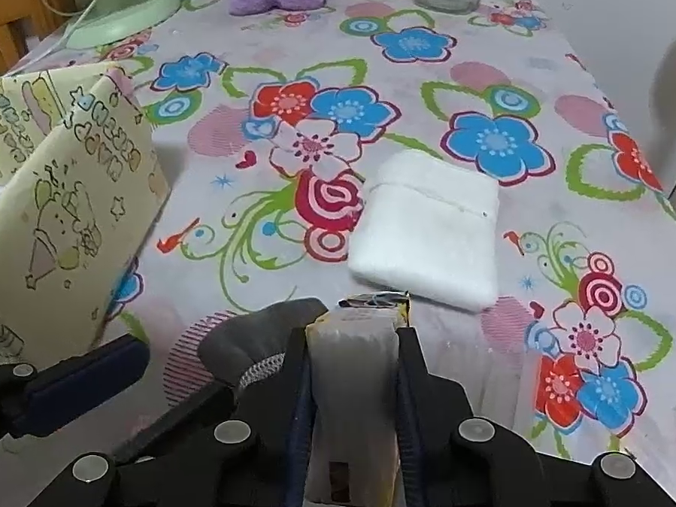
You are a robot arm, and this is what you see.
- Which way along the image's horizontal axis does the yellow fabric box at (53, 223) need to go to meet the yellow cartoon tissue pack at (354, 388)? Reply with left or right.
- Right
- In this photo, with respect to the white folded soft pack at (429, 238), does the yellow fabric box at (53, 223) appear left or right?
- Left
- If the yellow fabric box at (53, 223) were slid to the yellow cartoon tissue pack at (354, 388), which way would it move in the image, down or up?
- Down
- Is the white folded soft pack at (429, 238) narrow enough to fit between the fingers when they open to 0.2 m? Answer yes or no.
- Yes
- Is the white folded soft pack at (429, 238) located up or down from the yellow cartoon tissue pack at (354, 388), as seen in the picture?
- Up
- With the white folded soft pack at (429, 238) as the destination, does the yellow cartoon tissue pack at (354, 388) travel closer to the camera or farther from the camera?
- Farther
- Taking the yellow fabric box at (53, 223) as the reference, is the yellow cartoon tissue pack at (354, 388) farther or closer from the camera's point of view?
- Closer
